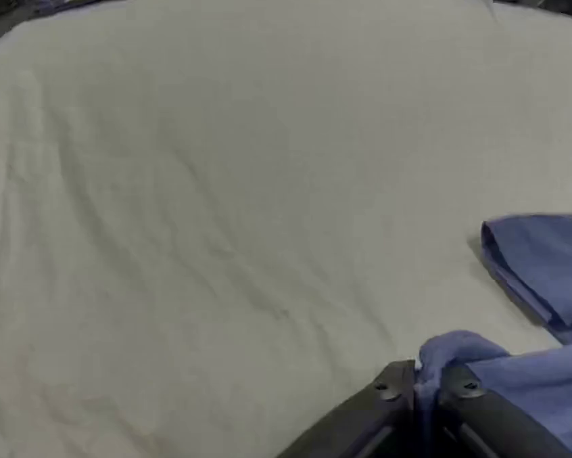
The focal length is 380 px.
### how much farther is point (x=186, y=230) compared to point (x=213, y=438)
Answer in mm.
92 millimeters

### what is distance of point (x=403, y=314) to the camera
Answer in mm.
247 millimeters

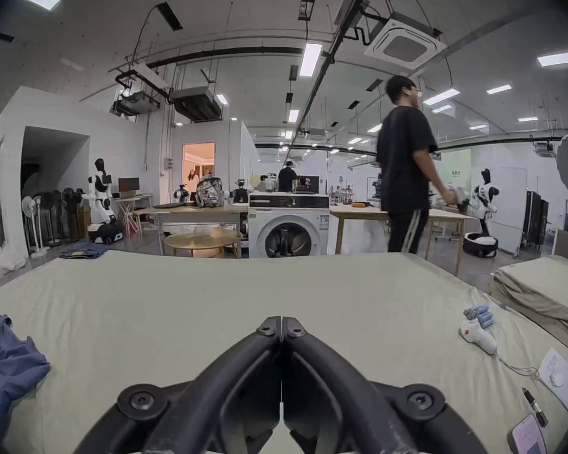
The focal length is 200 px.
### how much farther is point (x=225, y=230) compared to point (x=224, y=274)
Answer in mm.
1323 millimeters

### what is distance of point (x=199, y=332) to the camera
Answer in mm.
411 millimeters

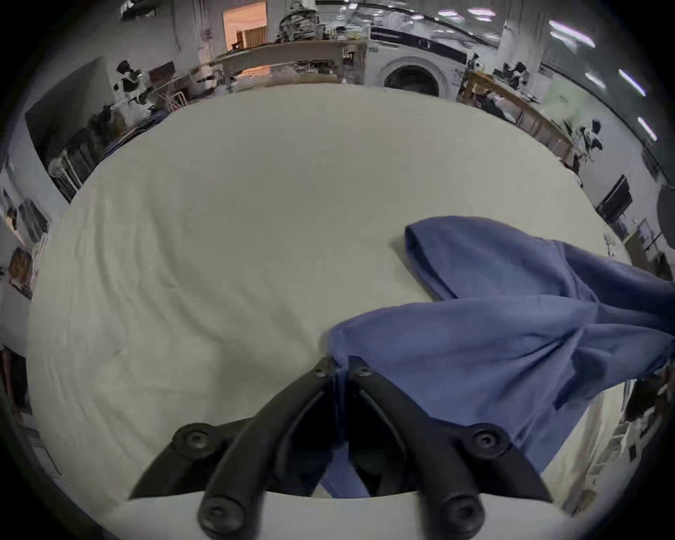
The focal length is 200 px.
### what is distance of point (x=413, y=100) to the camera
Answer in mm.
391 millimeters

